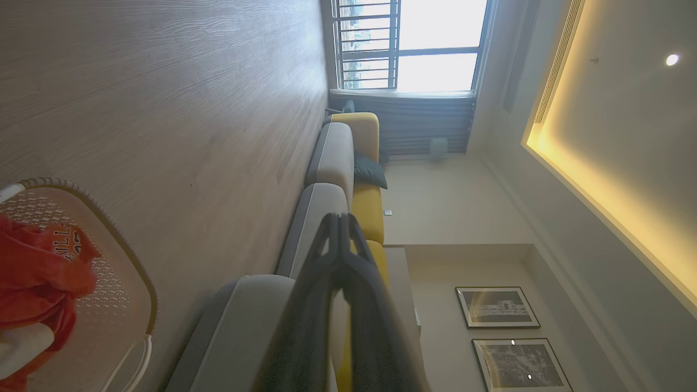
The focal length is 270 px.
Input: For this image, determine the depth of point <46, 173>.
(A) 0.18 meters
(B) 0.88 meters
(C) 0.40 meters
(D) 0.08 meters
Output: C
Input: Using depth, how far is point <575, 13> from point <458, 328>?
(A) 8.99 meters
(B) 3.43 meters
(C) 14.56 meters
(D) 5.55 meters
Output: B
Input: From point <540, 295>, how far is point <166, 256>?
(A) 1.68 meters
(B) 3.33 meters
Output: B
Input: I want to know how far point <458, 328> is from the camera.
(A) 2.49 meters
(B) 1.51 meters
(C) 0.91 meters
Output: A
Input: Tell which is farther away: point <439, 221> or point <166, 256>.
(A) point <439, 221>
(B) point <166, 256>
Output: A
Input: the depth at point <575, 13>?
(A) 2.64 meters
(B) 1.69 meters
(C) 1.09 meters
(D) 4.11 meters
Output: A
